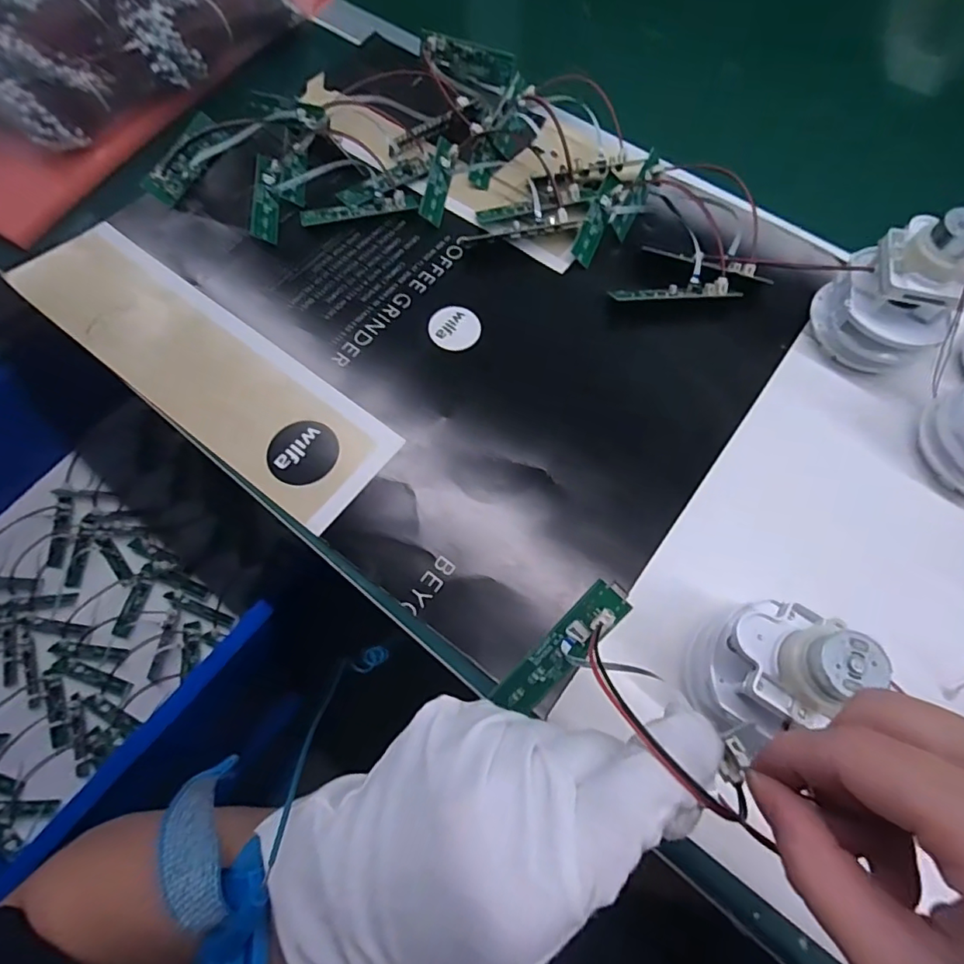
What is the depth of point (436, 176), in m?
0.391
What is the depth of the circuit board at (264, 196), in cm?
38.7
